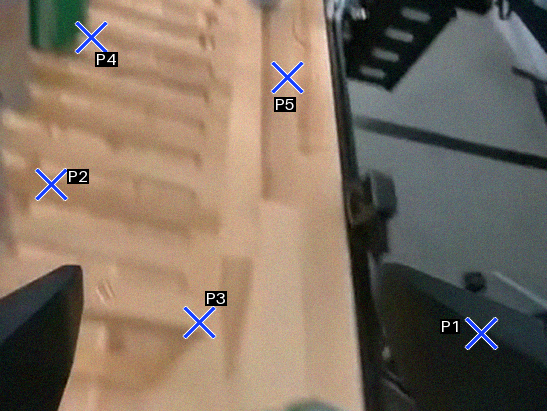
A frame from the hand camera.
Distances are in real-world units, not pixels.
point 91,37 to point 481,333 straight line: 32.6 cm
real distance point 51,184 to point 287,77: 43.5 cm
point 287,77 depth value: 64.6 cm
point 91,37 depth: 33.1 cm
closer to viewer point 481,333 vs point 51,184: point 481,333
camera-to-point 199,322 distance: 25.9 cm
